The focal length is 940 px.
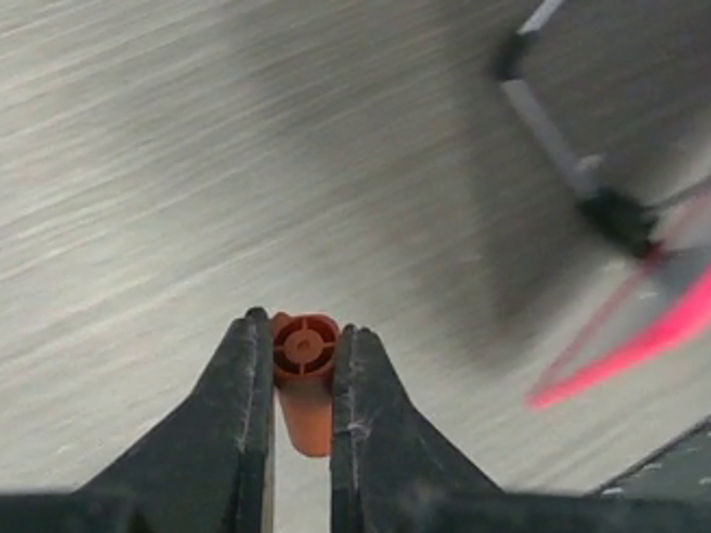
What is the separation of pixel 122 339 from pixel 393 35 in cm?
17.9

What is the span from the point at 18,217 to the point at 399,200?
0.17m

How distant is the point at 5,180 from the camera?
0.35m

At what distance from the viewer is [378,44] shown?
41.5 cm

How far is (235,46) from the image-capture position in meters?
0.39

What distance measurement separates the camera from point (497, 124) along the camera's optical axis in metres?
0.46

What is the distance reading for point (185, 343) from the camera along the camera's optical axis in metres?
0.41

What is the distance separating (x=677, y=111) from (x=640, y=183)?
0.04 m

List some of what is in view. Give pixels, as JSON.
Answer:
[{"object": "small red-brown marker cap", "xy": [308, 406]}]

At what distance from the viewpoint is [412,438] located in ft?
0.31

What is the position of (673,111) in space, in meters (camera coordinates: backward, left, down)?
(-0.508, -0.170, -0.084)

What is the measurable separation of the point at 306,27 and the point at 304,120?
0.131ft

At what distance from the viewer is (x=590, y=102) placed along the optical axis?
48.0 cm

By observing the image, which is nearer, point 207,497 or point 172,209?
point 207,497

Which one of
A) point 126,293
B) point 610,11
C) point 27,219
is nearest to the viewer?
point 27,219

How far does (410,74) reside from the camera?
0.43m

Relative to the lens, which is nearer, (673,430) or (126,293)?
(126,293)

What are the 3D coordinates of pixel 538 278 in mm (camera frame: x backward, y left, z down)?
(-493, -95, 6)
